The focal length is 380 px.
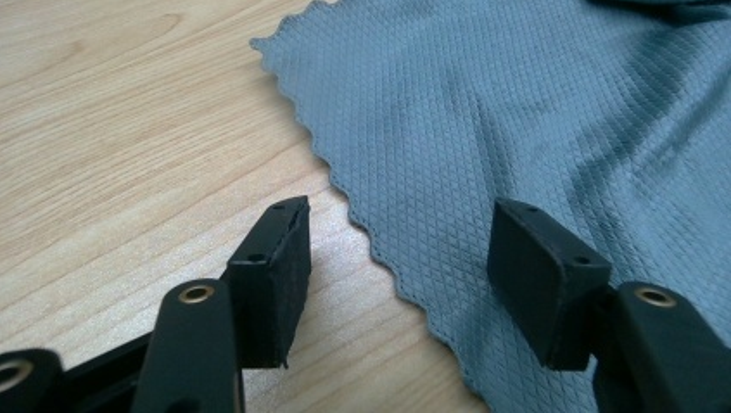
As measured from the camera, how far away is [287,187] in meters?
0.123

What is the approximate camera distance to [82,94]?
0.473 feet

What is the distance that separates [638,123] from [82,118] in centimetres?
20.4

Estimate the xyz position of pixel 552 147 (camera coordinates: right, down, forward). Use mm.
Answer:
(60, -19, 120)

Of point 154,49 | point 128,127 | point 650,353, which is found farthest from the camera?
point 154,49

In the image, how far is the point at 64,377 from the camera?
56 mm

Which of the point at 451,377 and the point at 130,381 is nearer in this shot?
the point at 130,381

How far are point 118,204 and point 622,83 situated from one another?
18.9 cm

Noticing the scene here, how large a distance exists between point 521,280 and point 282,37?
5.04 inches

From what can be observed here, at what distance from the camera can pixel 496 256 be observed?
8.9 cm

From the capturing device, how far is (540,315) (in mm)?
73

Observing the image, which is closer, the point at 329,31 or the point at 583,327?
the point at 583,327

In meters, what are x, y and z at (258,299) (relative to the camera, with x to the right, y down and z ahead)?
(-0.019, 0.017, 0.068)

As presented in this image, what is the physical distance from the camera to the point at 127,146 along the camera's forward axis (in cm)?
13.2

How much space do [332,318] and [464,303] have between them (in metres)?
0.035

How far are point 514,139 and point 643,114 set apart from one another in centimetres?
5.8

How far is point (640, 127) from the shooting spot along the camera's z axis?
0.436ft

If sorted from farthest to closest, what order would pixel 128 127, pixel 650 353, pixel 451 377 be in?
pixel 128 127, pixel 451 377, pixel 650 353

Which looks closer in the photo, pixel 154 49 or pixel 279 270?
pixel 279 270

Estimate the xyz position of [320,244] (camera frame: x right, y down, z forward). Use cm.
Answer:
(-1.3, 1.1, 11.3)

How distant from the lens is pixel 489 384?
82 millimetres

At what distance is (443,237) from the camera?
0.325 ft
